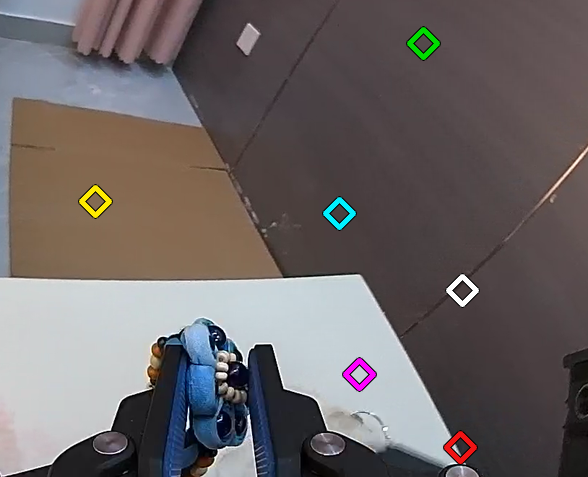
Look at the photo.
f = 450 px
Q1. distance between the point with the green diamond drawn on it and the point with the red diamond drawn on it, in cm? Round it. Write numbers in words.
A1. Eighty-three centimetres.

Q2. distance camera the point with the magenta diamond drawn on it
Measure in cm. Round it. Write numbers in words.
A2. Forty-four centimetres.

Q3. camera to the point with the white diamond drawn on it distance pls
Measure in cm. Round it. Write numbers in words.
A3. Eighty-one centimetres.

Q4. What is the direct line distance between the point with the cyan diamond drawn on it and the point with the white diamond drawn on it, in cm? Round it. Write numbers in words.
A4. Thirty-six centimetres.

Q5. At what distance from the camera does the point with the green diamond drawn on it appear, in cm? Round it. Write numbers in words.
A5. Eighty-eight centimetres.

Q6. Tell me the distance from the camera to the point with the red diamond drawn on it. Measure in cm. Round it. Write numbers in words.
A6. Seventy-seven centimetres.

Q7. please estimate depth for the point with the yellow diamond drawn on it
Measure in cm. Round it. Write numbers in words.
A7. One hundred centimetres.

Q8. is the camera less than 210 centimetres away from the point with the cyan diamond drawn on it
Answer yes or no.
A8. Yes.

